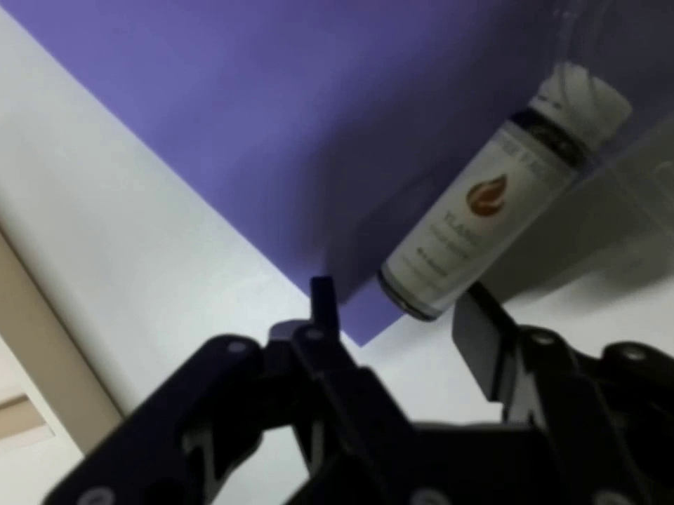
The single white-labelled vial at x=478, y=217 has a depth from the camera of 13.8 centimeters.
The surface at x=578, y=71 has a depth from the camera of 15.1 centimeters.
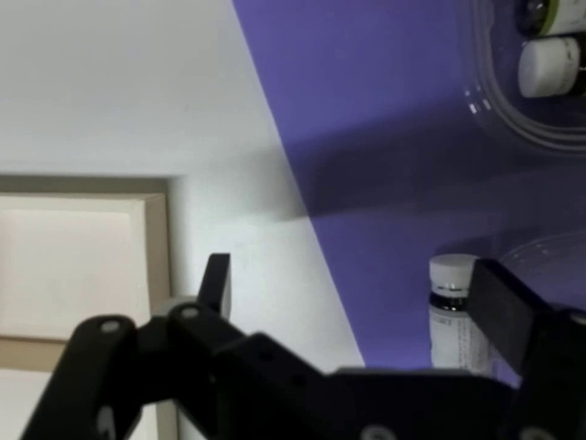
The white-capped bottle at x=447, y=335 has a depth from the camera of 20.2 centimeters.
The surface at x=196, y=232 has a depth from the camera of 22.7 centimeters.
